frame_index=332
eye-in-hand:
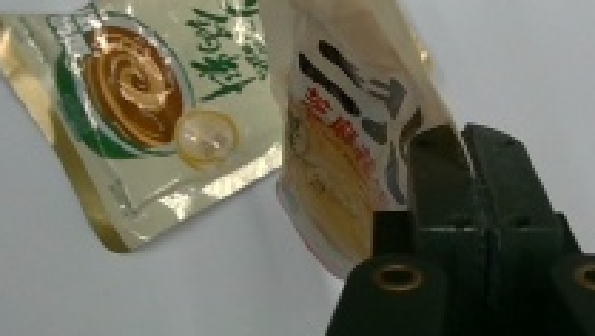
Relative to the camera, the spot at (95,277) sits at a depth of 29.4 cm.
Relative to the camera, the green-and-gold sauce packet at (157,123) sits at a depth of 29.4 cm.
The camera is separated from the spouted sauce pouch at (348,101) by 12.8 cm.
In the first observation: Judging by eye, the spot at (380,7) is 10.3 cm from the camera.
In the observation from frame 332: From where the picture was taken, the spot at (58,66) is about 29.5 cm away.
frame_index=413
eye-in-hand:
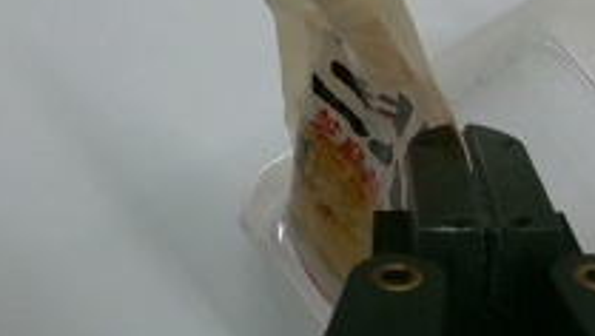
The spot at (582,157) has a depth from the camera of 32.7 cm.
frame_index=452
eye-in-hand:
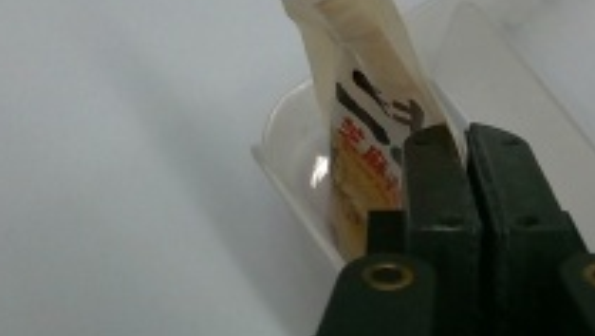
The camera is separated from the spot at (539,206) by 8.1 cm.
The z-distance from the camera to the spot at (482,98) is 26.3 cm.
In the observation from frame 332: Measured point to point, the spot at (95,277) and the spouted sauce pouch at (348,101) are 20.3 cm apart.
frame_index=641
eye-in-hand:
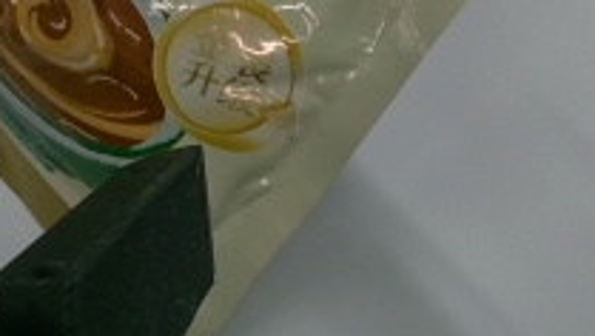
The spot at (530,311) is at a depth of 15.4 cm.
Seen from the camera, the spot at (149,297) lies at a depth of 7.8 cm.
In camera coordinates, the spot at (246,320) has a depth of 14.9 cm.
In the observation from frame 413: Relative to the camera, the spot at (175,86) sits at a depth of 32.4 cm.
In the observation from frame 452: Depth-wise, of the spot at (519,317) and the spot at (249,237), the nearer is the spot at (519,317).
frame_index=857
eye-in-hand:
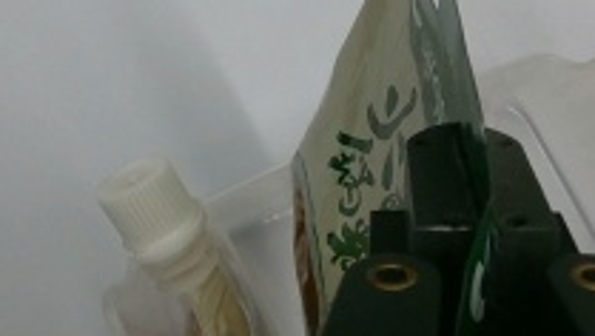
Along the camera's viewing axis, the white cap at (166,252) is 14.3 cm out.
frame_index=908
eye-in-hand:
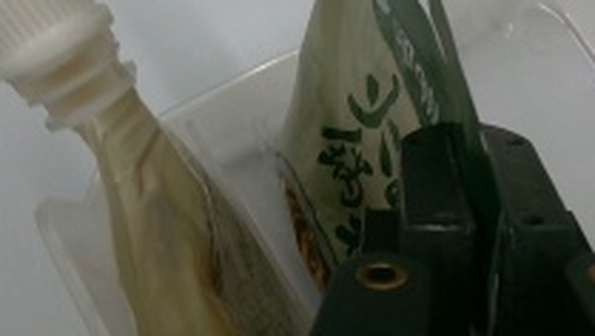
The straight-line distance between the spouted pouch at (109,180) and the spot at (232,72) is 16.7 cm.
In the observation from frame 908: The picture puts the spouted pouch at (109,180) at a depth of 10.4 cm.
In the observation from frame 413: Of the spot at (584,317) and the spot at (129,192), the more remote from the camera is the spot at (129,192).
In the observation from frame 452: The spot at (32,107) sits 26.4 cm from the camera.
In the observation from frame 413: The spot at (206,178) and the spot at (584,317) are 26.0 cm apart.
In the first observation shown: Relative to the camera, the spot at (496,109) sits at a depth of 32.6 cm.
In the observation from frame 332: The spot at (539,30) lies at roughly 33.7 cm from the camera.
